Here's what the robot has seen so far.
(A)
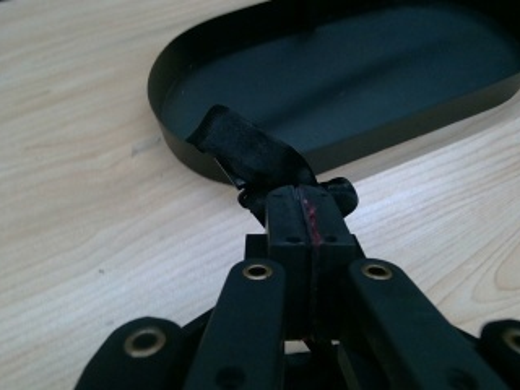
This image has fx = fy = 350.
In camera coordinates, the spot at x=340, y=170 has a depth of 227 millimeters.
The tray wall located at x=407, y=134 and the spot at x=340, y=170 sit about 50 millimeters from each other.
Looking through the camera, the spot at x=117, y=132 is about 258 millimeters away.
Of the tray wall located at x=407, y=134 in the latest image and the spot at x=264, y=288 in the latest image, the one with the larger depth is the tray wall located at x=407, y=134 in the latest image.
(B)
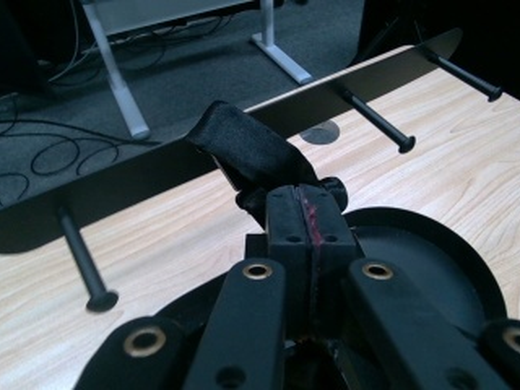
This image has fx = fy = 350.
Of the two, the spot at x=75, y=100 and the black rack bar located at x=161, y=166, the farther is the spot at x=75, y=100.
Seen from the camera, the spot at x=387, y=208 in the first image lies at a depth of 210 millimeters.
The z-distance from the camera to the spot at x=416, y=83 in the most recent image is 476 millimeters.
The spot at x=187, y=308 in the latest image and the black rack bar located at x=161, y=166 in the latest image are 171 millimeters apart.
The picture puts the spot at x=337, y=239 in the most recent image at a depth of 84 millimeters.
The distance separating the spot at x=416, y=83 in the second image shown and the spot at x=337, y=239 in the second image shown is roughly 467 millimeters.
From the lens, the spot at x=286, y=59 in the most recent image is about 1640 millimeters away.
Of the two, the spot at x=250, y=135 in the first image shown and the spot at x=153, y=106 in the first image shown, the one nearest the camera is the spot at x=250, y=135 in the first image shown.
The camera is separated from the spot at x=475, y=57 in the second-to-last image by 277 millimeters.
